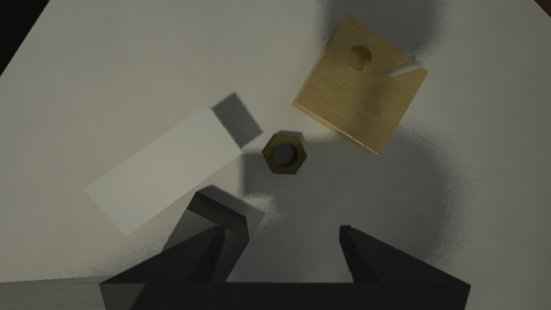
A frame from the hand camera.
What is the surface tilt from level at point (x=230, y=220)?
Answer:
Approx. 90°
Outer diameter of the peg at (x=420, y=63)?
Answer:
Approx. 0.006 m
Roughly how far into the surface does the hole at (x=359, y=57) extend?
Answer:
Approx. 0.013 m
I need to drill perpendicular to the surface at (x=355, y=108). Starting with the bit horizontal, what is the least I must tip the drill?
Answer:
Approx. 90°
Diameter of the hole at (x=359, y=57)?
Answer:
Approx. 0.025 m
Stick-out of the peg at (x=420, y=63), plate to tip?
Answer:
Approx. 0.042 m
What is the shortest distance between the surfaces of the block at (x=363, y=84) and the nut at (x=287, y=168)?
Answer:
Approx. 0.026 m
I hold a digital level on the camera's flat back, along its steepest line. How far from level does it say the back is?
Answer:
Approx. 11°
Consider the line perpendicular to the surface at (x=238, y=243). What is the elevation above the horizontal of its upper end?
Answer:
Approx. 90°
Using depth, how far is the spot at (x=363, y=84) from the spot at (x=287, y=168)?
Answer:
Approx. 0.113 m
